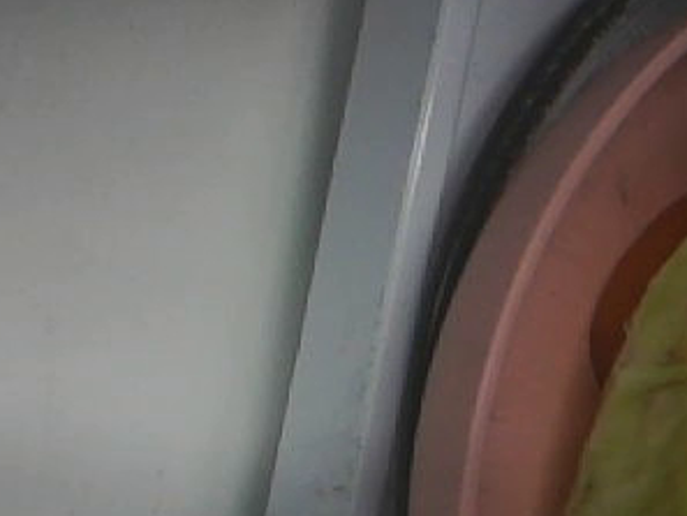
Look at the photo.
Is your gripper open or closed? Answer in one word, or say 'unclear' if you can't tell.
Unclear
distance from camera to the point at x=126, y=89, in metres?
0.237
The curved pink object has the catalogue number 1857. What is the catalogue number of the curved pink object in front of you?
Its catalogue number is 1857.
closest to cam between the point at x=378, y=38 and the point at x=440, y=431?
point at x=440, y=431
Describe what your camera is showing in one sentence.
A close-up shows a pale surface on the left, a slanted grey strip in the middle, and a curved pink object with something yellow-green in it on the right.
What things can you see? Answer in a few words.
Pink round object, yellow-green item, grey strip, pale surface
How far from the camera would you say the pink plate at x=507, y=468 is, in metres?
0.221
